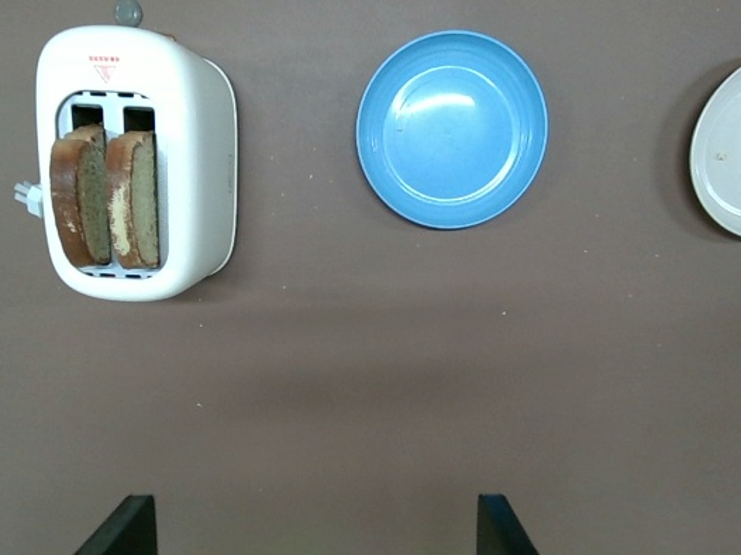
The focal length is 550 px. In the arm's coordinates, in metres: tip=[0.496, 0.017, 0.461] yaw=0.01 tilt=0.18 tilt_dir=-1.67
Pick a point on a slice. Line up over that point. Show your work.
Slice: at (76, 155)
Spot straight below the gripper: (351, 245)
Offset right in the image ≈ -0.193 m
Offset up in the image ≈ 0.104 m
Image right, in the arm's axes = (cos(yaw), sin(yaw)) = (cos(0.01), sin(0.01)) = (1.000, 0.010)
Image up, in the arm's axes = (-sin(yaw), cos(yaw)) = (-0.010, 1.000)
Move = offset right × image right + offset up × image up = -0.193 × (1.000, 0.010) + 0.104 × (-0.010, 1.000) = (-0.194, 0.102) m
New position = tip + move = (0.496, 0.017) + (-0.194, 0.102) = (0.302, 0.119) m
Length of the move = √((-0.194)² + 0.102²) = 0.219 m
Lined up before the move (within 0.02 m)? 0.219 ≥ 0.02, so no
